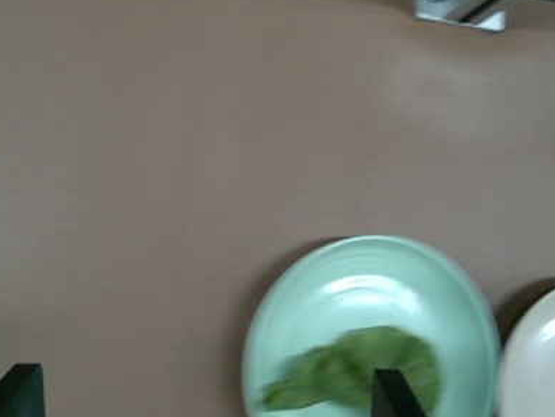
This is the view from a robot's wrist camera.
The lettuce located at (x=355, y=365) has a depth from the camera of 43cm.
The distance from the camera to the surface at (x=39, y=271) is 40cm.
The surface at (x=378, y=156) appears at a camera distance of 47cm.
The z-distance from the camera to the surface at (x=355, y=108) is 47cm.
The distance from the camera to the surface at (x=137, y=170) is 42cm.
In this image, the depth of the surface at (x=30, y=98) is roughly 40cm.
The estimated depth of the surface at (x=358, y=221) from the camera is 46cm.
